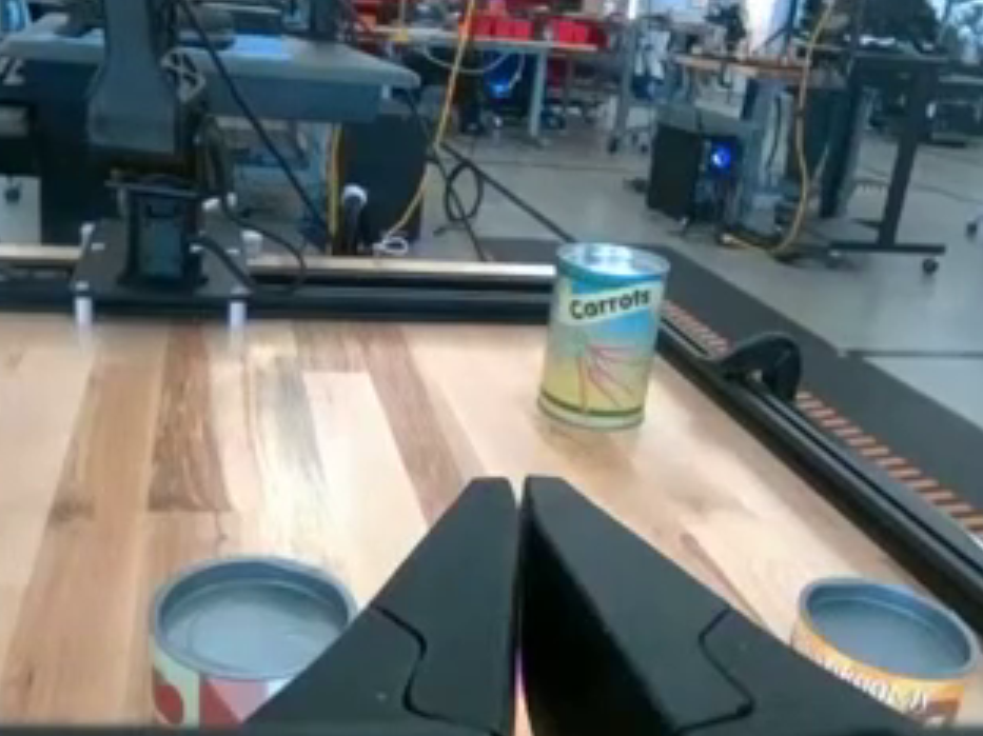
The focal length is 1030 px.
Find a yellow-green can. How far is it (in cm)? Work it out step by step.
Position in the image: (608, 276)
Opposite edges: (587, 424), (615, 249)
Span in the image = √((615 − 587)² + (424 − 249)²) = 177 px
Physical span ≈ 10.6 cm
Distance = focal length × physical span / span in the image = 1030 × 10.6 / 177 = 61.7 cm
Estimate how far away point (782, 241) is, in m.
5.14
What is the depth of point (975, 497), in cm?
271.7
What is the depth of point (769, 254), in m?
5.08
